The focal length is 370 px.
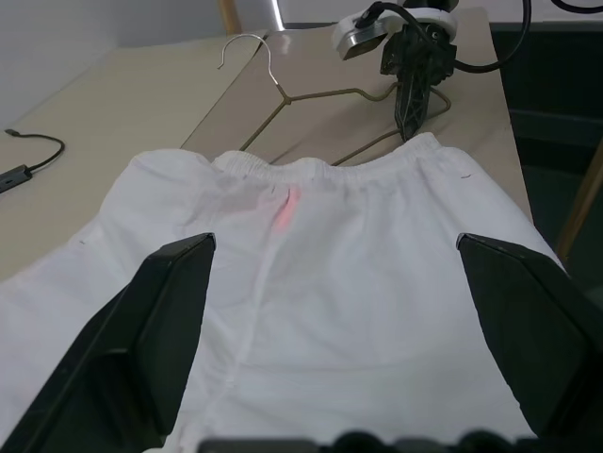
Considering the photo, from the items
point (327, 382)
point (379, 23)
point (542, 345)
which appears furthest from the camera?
point (379, 23)

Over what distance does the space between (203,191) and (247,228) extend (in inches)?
2.87

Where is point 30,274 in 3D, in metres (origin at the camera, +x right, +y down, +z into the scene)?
(-0.265, 0.046, 0.360)

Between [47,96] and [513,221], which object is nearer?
[513,221]

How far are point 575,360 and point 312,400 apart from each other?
0.199 metres

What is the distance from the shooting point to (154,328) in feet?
0.212

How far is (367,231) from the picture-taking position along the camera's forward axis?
0.317 m

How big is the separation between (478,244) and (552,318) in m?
0.030

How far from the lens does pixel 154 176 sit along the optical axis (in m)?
0.387

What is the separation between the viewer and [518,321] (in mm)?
77

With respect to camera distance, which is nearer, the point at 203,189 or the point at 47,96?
the point at 203,189

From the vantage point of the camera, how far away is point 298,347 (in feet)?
0.859

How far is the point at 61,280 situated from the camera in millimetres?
350

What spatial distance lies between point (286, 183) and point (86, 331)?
31.9 cm

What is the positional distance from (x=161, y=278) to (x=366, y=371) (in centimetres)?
20.3

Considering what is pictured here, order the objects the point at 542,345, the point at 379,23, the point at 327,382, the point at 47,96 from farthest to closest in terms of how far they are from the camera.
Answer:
1. the point at 47,96
2. the point at 379,23
3. the point at 327,382
4. the point at 542,345

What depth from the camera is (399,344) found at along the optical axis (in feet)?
0.822

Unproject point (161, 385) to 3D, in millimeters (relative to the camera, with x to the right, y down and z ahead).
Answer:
(-26, 29, 68)

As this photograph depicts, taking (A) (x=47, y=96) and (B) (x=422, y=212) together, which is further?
(A) (x=47, y=96)

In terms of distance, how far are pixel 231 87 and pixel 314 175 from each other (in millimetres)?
301

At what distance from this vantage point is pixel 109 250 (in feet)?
1.187

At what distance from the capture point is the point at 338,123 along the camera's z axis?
1.488 ft

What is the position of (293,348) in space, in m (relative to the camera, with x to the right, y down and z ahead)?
(-0.005, 0.086, 0.262)
